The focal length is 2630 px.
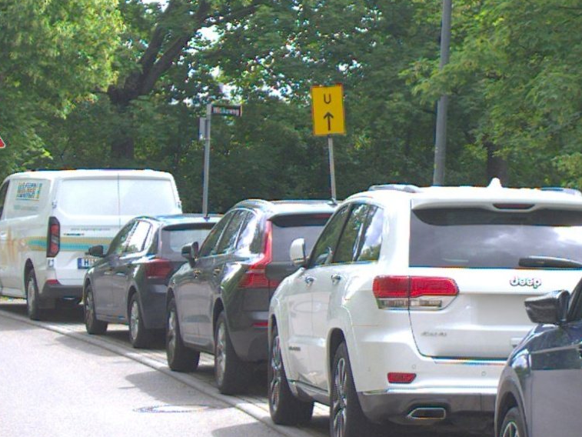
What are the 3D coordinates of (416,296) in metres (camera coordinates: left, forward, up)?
(-0.75, 15.75, -0.46)

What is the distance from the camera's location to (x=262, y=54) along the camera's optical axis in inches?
2390

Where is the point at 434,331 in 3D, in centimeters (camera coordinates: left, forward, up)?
(-85, 1556, -66)

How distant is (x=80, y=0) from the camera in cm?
4156

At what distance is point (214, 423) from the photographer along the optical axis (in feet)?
66.2

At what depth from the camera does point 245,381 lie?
73.3ft

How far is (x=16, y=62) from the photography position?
42.0m

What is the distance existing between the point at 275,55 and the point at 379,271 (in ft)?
144

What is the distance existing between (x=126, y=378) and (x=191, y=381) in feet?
3.48

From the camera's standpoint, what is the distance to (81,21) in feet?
136

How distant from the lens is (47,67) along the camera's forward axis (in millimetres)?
41203

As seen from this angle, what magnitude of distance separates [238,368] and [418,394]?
6901 mm

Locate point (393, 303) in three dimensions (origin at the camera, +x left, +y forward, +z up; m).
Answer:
(-0.61, 15.79, -0.51)

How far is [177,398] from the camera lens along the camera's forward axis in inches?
898

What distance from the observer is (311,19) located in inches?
2278
